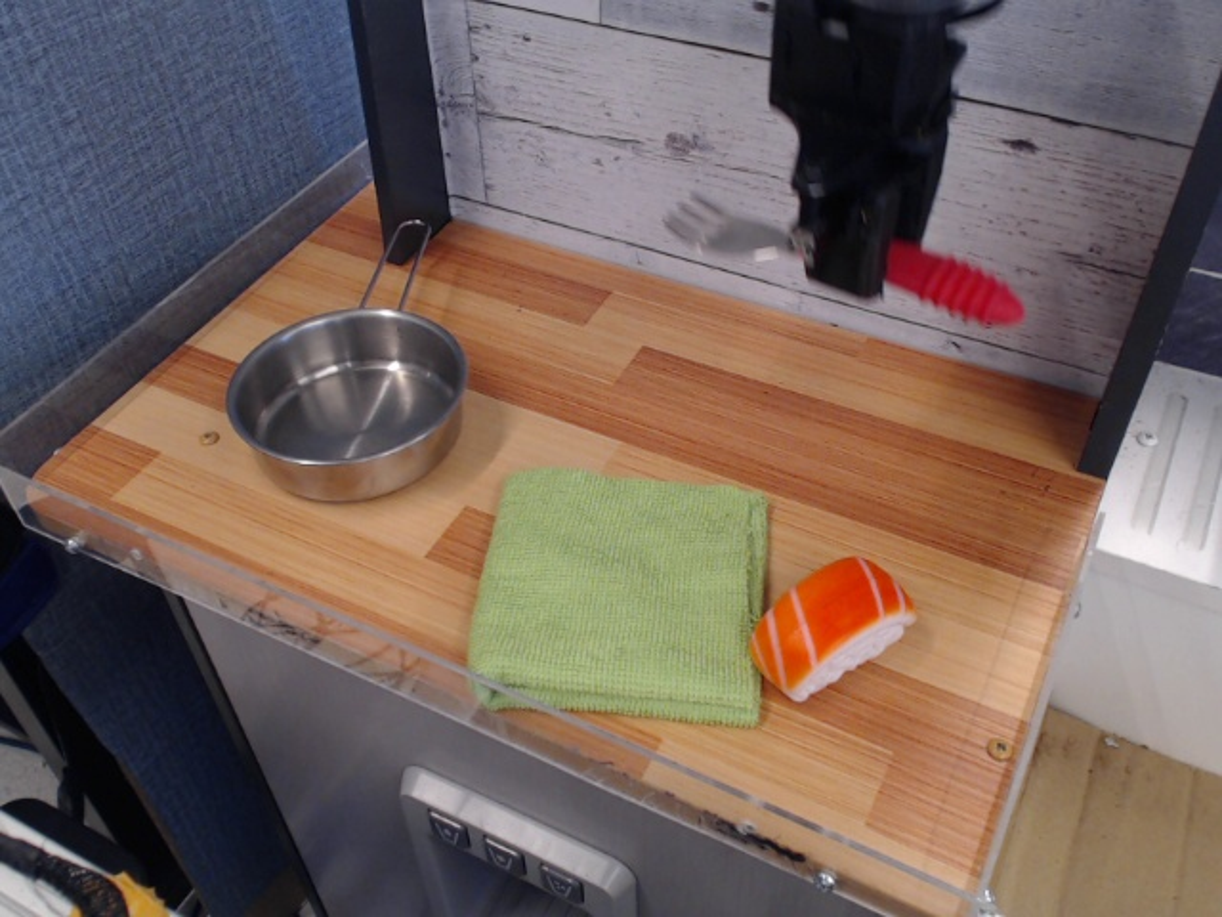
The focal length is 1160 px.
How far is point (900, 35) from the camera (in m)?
0.34
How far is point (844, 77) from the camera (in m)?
0.36
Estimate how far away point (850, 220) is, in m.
0.38
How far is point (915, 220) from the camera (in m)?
0.41
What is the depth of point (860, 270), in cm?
39.1
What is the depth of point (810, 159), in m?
0.36
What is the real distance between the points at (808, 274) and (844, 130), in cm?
5.8
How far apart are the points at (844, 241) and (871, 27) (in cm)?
7.0
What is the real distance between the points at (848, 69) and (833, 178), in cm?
3.5
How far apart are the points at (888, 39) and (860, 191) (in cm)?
4.8
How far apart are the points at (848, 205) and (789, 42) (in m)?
0.05
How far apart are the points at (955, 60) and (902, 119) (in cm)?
5.1
